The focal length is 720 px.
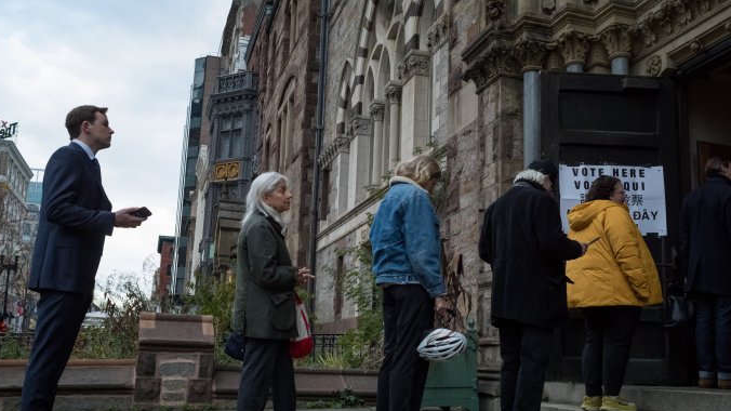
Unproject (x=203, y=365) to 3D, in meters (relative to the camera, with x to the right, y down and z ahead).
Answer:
(-1.71, 1.69, 7.57)

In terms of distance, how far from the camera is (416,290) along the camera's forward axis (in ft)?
14.1

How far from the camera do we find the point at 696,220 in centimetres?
618

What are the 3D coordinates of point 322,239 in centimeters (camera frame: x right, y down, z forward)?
(-114, 91, 1915)

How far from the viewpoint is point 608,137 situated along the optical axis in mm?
7217

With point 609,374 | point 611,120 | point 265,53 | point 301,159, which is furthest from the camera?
point 265,53

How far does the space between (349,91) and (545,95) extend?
11324 millimetres

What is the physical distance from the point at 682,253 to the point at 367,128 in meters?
11.1

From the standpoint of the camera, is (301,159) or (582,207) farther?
(301,159)

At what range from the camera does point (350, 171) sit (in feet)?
56.1

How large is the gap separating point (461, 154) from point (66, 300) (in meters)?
5.99

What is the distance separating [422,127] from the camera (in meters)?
13.2

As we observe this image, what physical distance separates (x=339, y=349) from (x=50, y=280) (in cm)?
782

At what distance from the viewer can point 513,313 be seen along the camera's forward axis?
449 centimetres

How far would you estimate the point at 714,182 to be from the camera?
6.18 metres

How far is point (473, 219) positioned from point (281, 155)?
16911mm

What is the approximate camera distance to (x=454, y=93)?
9.75 meters

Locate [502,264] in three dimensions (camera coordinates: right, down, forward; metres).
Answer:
(0.90, 0.39, 4.69)

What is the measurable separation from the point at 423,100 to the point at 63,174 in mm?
9685

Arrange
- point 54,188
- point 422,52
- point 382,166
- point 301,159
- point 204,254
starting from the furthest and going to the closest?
point 204,254 → point 301,159 → point 382,166 → point 422,52 → point 54,188

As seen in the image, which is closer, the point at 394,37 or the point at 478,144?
the point at 478,144

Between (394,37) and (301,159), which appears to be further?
(301,159)

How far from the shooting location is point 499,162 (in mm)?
7795
